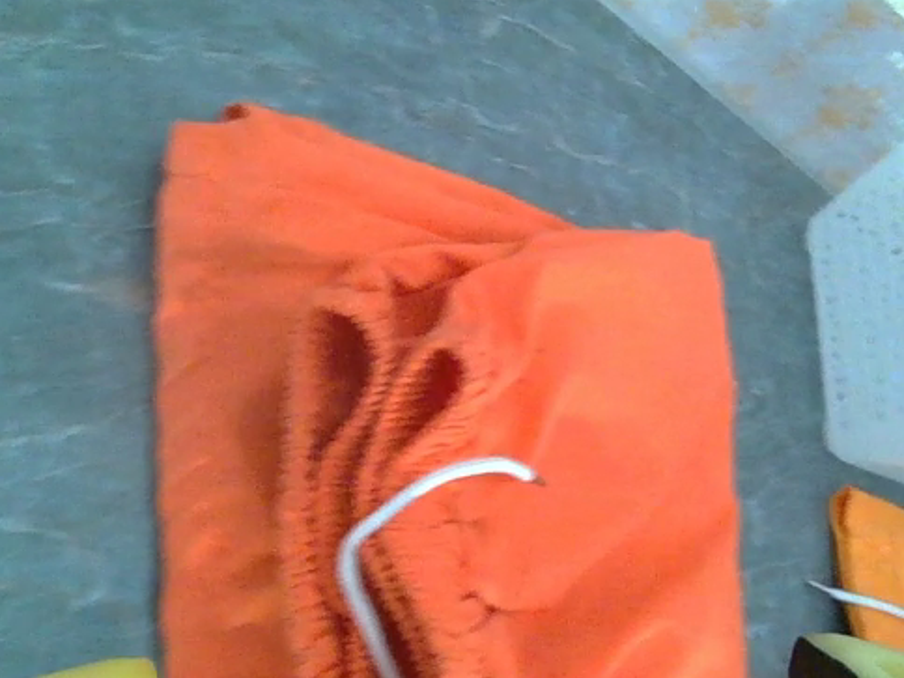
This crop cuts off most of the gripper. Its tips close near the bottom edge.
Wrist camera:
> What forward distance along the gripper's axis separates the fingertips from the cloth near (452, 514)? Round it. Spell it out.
Six inches.
